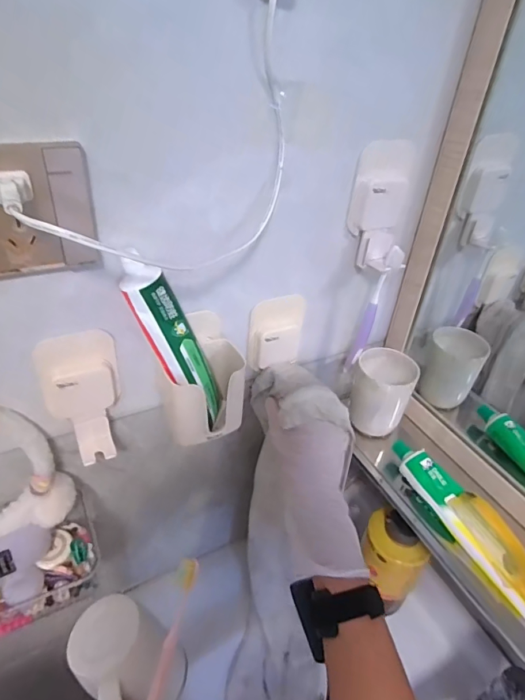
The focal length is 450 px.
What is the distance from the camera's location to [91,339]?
1.332ft

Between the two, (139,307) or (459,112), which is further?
(459,112)

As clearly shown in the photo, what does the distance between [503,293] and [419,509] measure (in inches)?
13.97

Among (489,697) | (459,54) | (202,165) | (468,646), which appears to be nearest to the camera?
(202,165)

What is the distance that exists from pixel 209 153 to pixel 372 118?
16.2 cm

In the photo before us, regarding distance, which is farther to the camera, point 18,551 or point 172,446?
point 172,446

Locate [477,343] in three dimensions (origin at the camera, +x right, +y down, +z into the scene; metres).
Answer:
(0.281, -0.009, 0.585)

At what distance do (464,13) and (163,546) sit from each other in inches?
28.01

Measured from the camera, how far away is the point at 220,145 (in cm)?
36.3

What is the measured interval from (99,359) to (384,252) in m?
0.31

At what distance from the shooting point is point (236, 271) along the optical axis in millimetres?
437

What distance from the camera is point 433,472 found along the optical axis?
19.80 inches

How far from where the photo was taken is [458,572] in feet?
1.54

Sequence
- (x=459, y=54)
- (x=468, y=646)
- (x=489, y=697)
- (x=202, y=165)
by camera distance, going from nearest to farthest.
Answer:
(x=202, y=165), (x=459, y=54), (x=489, y=697), (x=468, y=646)

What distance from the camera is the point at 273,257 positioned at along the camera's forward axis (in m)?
0.45

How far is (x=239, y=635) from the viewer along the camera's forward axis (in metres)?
0.65

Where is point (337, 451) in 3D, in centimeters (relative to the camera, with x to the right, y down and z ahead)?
(7.7, 10.3, 45.9)

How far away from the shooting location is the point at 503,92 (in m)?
0.55

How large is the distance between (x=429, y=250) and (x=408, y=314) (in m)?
0.09

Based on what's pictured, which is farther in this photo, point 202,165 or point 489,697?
point 489,697

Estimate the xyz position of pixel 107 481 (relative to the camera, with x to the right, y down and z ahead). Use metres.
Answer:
(-0.177, 0.151, 0.514)

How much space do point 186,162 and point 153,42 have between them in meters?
0.08

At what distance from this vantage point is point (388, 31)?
1.219 feet
